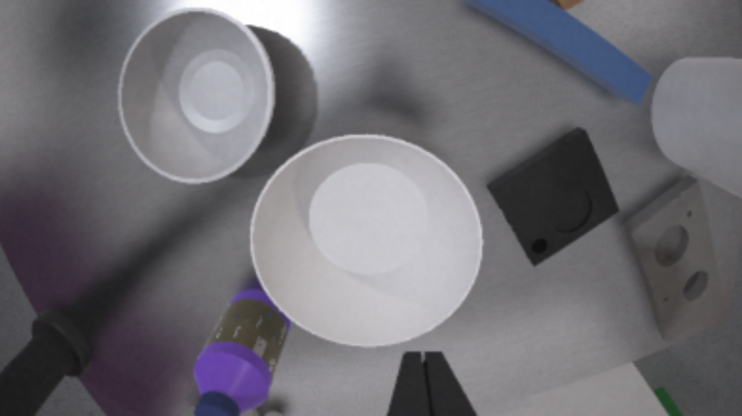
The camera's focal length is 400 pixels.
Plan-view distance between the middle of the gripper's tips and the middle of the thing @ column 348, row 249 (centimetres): 3
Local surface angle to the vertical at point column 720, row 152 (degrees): 1
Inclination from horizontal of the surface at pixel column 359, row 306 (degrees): 62
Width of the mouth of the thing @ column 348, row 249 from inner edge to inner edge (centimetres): 14
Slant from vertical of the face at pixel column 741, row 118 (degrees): 1
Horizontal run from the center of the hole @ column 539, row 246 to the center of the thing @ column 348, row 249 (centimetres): 14
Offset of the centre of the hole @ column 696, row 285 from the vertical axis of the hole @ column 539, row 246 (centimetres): 20
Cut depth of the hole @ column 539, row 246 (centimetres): 1
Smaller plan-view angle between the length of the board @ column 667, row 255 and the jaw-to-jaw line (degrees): 54
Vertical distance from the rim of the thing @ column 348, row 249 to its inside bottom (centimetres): 5
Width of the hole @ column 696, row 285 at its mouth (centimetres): 4
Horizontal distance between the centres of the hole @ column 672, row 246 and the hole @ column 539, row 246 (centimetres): 14
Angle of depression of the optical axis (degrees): 70
